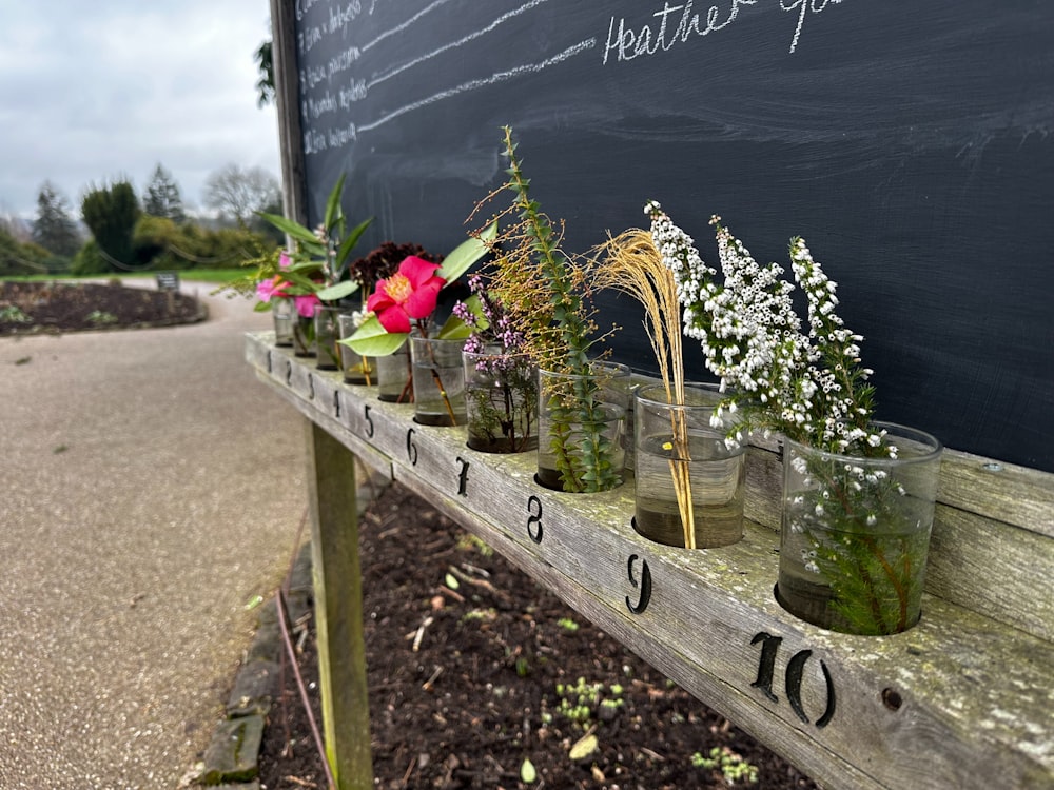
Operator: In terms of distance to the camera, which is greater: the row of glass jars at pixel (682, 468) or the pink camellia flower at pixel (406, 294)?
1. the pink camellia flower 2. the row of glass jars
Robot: 1
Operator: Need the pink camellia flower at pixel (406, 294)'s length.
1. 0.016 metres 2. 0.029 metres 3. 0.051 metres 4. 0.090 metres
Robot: 4
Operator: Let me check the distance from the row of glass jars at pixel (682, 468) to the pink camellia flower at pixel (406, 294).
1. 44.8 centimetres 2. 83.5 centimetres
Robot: 1
